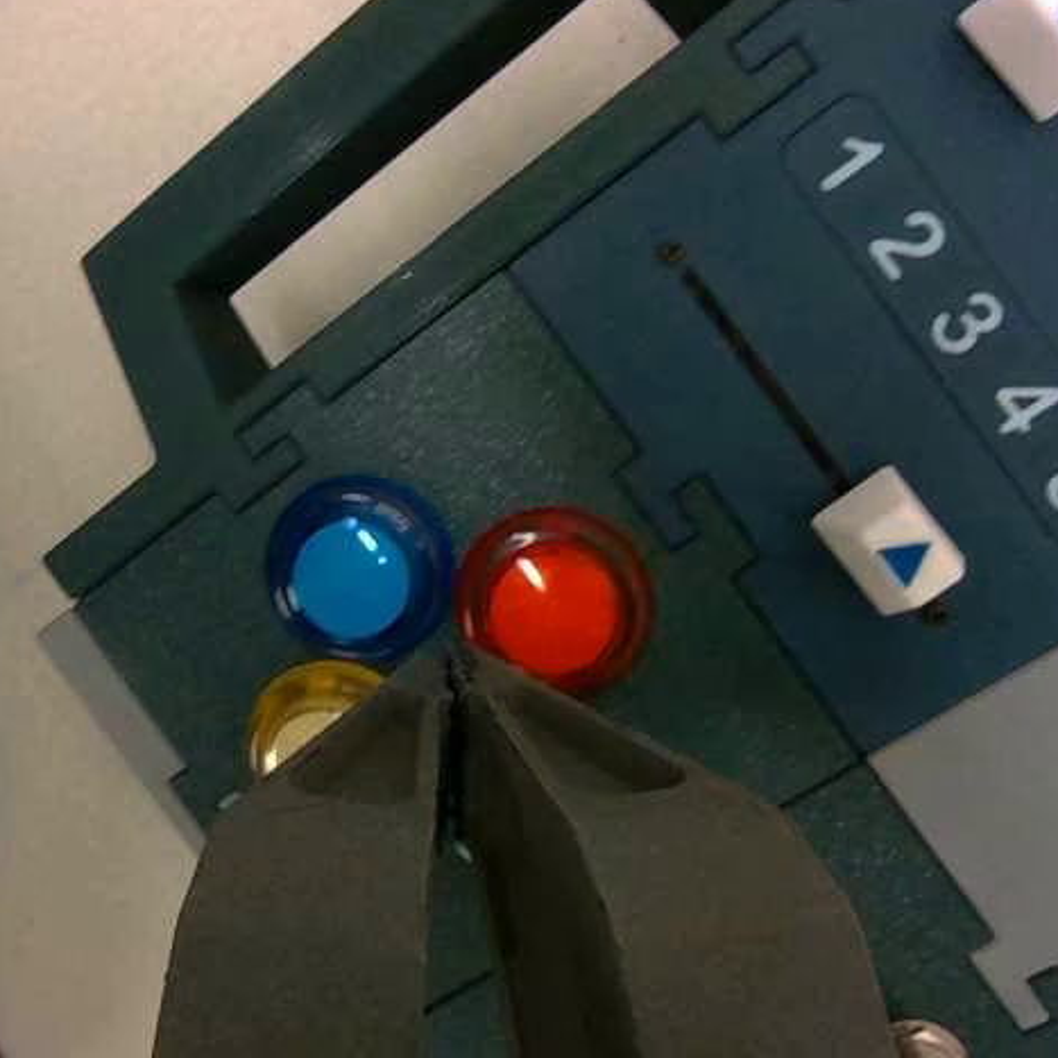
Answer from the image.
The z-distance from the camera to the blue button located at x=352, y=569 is 16cm.
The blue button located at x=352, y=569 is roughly 2cm across.
